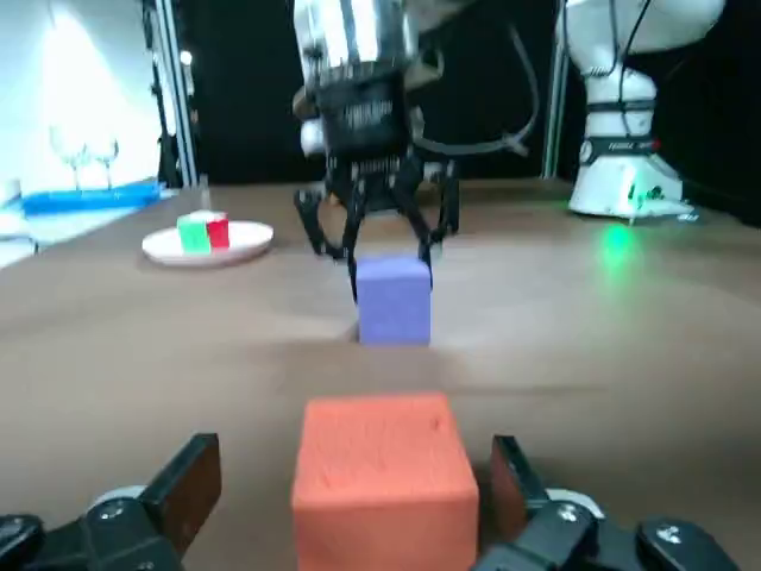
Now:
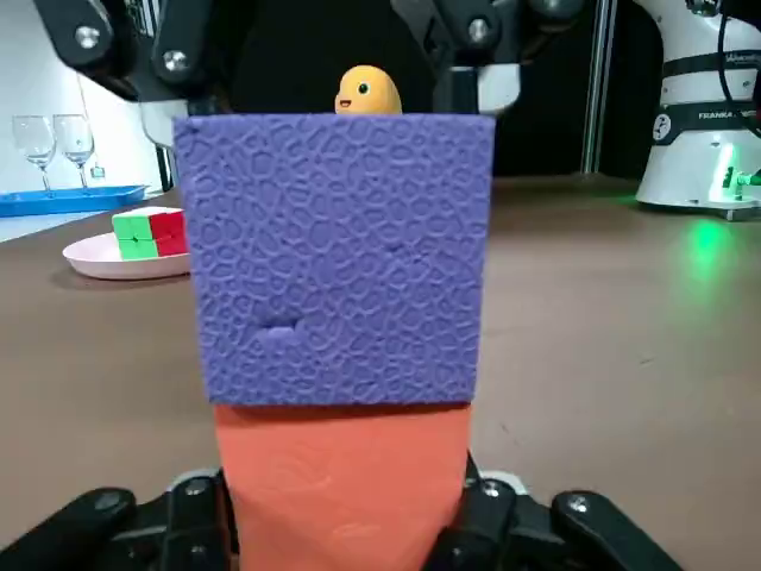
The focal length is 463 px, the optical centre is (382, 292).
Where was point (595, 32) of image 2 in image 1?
[553, 56]
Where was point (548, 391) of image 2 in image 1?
[460, 328]
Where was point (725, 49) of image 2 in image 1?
[624, 98]
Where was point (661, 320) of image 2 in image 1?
[540, 294]
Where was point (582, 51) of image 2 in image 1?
[542, 72]
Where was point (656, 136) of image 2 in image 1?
[582, 158]
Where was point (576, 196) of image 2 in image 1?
[527, 201]
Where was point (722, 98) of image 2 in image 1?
[624, 134]
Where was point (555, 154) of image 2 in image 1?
[520, 160]
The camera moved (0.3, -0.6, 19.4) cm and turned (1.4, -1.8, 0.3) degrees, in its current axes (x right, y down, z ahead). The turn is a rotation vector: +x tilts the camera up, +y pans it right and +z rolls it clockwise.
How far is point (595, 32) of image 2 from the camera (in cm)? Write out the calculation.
Match in image 1: (553, 56)
Lens distortion: small
Without the rotation = (553, 56) rotated by (-1.4, 1.8, -0.3) degrees = (566, 66)
Parallax in y = 66 - 32 = 34 px
Pixels from centre = 66 - 292 = -226 px
Depth = (focal length * move down - pixels from centre * move ahead) / parallax = (463 * (-0.6) - (-226) * 19.4) / 34 = (-277.8 - (-4384.4)) / 34 = 4106.6 / 34 = 120.8 cm
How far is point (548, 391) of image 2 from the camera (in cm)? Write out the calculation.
Match in image 1: (460, 328)
Lens distortion: small
Without the rotation = (460, 328) rotated by (-1.4, 1.8, -0.3) degrees = (475, 339)
Parallax in x = 475 - 548 = -73 px
Pixels from centre = 475 - 382 = 93 px
Depth = (focal length * move right - pixels from centre * move ahead) / parallax = (463 * 0.3 - 93 * 19.4) / (-73) = (138.9 - 1804.2) / (-73) = -1665.3 / (-73) = 22.8 cm
